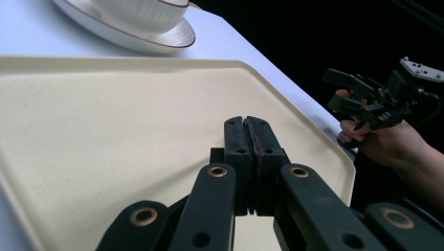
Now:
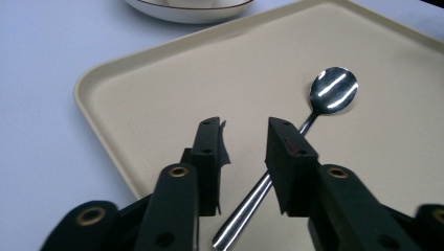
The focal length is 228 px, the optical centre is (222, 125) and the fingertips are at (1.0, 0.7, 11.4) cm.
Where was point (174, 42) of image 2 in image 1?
[103, 59]
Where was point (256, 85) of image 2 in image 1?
[177, 121]
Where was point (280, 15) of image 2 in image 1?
[206, 66]
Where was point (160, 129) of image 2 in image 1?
[69, 146]
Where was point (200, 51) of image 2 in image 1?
[128, 76]
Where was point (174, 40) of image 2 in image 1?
[104, 57]
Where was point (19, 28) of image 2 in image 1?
out of view
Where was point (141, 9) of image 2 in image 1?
[71, 15]
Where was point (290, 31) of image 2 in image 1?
[212, 82]
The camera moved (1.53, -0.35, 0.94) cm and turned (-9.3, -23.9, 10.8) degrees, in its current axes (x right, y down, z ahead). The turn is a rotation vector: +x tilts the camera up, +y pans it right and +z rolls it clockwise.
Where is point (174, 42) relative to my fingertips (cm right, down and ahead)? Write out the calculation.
Same point in image 1: (103, 59)
Lens distortion: small
Without the rotation = (103, 59) rotated by (9.3, 23.9, -10.8) degrees = (192, 41)
Disparity in x = 192 - 174 = 18 px
Pixels from centre = 192 - 222 = -30 px
Depth = (focal length * move right - pixels from centre * move ahead) / disparity = (228 * 1.53 - (-30) * 0.94) / 18 = (348.84 - (-28.2)) / 18 = 377.04 / 18 = 20.9 cm
Right of the camera = (x - centre x) * depth / focal length = (174 - 222) * 20.9 / 228 = -4.4 cm
Down from the camera = (y - centre y) * depth / focal length = (42 - 125) * 20.9 / 228 = -7.6 cm
Offset = (right, down, depth) - fingertips = (-4.4, -7.6, 20.9) - (1.0, 0.7, 11.4) = (-5.4, -8.3, 9.5) cm
Would closing now pinch that exact spot? no
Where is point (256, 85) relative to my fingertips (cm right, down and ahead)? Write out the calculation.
Same point in image 1: (177, 121)
Lens distortion: small
Without the rotation = (177, 121) rotated by (9.3, 23.9, -10.8) degrees = (270, 83)
Disparity in x = 270 - 256 = 14 px
Pixels from centre = 270 - 222 = 48 px
Depth = (focal length * move right - pixels from centre * move ahead) / disparity = (228 * 1.53 - 48 * 0.94) / 14 = (348.84 - 45.12) / 14 = 303.72 / 14 = 21.7 cm
Right of the camera = (x - centre x) * depth / focal length = (256 - 222) * 21.7 / 228 = 3.2 cm
Down from the camera = (y - centre y) * depth / focal length = (85 - 125) * 21.7 / 228 = -3.8 cm
Offset = (right, down, depth) - fingertips = (3.2, -3.8, 21.7) - (1.0, 0.7, 11.4) = (2.2, -4.5, 10.3) cm
Would closing now pinch that exact spot? no
